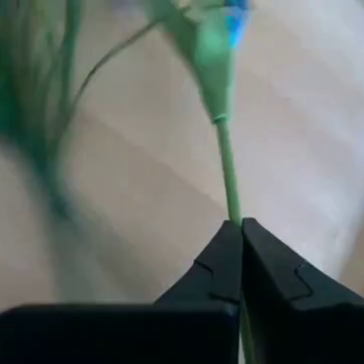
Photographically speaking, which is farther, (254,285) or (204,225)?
(204,225)

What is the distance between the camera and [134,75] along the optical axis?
0.688 ft

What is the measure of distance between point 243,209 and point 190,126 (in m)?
0.064

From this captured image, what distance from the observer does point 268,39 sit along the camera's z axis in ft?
0.767

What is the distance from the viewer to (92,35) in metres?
0.209

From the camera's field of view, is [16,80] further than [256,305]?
Yes

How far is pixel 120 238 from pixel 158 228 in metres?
0.022

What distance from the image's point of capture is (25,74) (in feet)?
0.636

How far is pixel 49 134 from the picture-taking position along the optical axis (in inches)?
7.64

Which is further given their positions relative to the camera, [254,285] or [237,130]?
[237,130]

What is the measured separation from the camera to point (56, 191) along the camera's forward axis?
0.190 metres

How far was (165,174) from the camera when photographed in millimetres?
203

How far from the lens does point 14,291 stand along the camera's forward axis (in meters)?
0.177

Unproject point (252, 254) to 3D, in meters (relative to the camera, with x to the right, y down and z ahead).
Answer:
(0.018, 0.018, 0.082)

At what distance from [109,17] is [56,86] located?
58mm

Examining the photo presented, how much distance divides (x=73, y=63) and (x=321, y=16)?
0.628 feet

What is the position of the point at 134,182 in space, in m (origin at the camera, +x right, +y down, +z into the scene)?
(-0.028, 0.000, 0.198)

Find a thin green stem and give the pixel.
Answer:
(224, 163)
